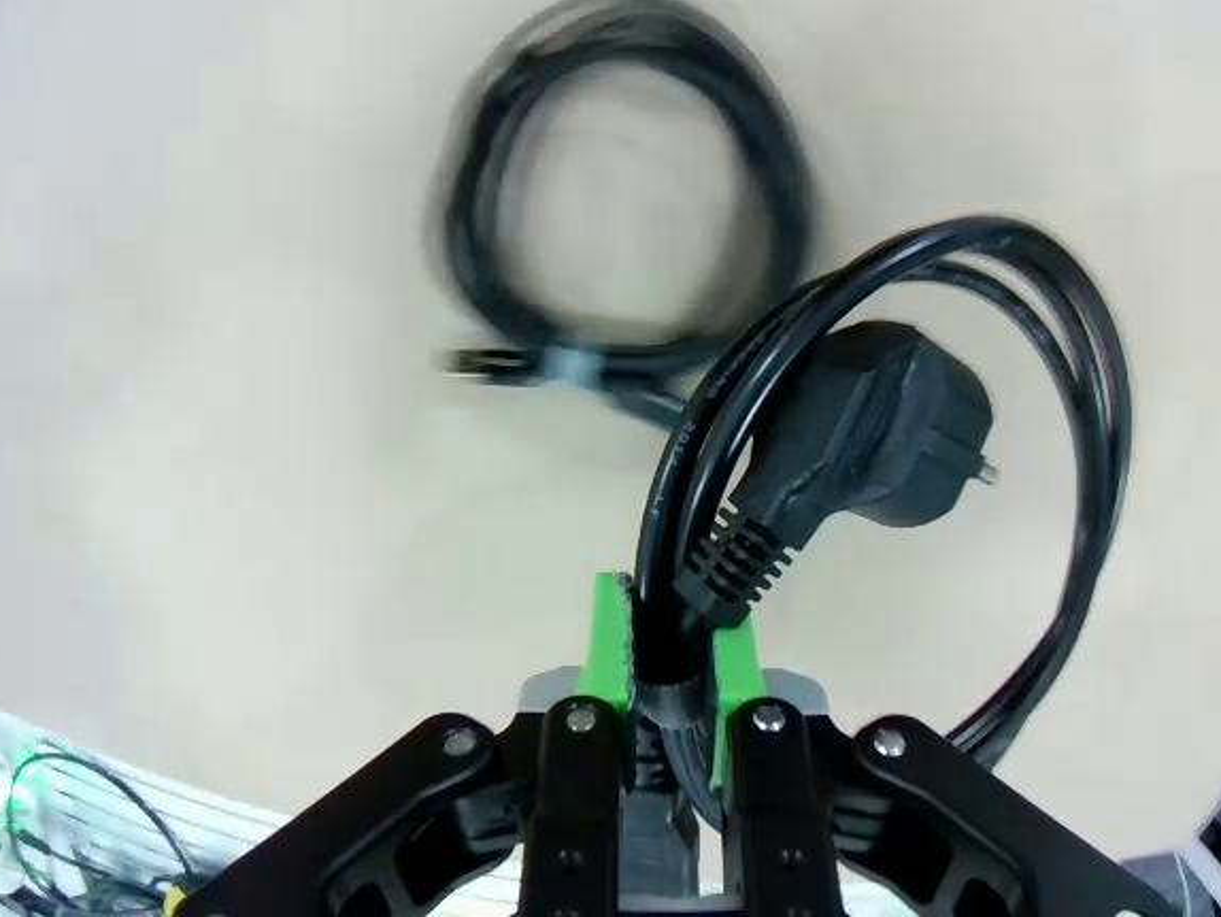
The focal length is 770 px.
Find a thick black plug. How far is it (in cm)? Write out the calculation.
Location: (875, 437)
Edges: (696, 615), (953, 358)
Span in pixels = √((953 − 696)² + (615 − 358)²) = 363 px
Actual span ≈ 6.2 cm
Depth = focal length × actual span ÷ span in pixels = 770 × 6.2 ÷ 363 = 13.2 cm
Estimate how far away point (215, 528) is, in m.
0.297
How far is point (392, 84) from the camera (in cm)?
25.8
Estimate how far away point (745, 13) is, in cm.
25.4
